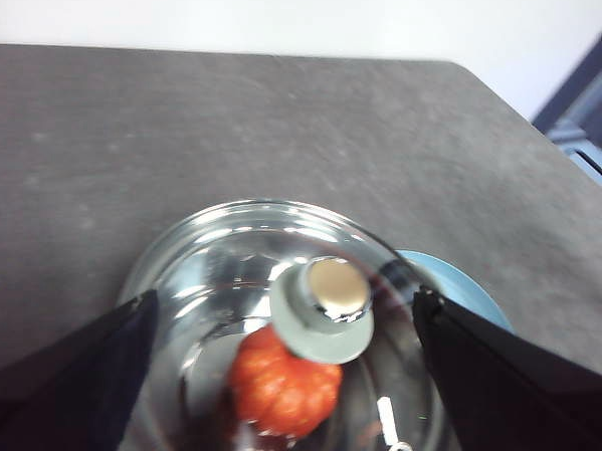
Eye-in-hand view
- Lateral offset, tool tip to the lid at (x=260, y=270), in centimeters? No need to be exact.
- left by 2 cm
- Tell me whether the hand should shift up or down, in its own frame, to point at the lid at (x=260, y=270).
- down
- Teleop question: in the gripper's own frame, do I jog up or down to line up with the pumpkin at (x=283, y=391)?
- down
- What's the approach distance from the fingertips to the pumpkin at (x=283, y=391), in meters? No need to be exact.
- around 0.12 m
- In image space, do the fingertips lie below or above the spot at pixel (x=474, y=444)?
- above
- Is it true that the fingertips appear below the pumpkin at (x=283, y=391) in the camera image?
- no
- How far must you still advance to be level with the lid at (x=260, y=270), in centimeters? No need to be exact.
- around 23 cm
